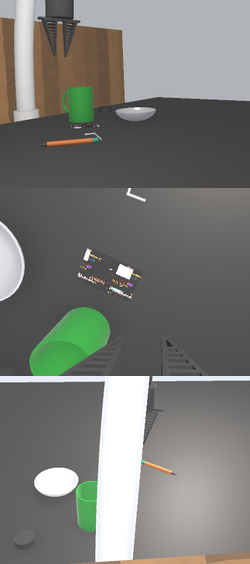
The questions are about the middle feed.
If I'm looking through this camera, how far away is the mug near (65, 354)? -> Depth: 0.366 m.
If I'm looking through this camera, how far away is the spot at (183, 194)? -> Depth: 0.324 m.
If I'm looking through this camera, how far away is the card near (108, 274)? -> Depth: 0.363 m.
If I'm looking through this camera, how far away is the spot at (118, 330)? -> Depth: 0.384 m.
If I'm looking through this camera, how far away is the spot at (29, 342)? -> Depth: 0.408 m.
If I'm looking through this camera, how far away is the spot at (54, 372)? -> Depth: 0.323 m.
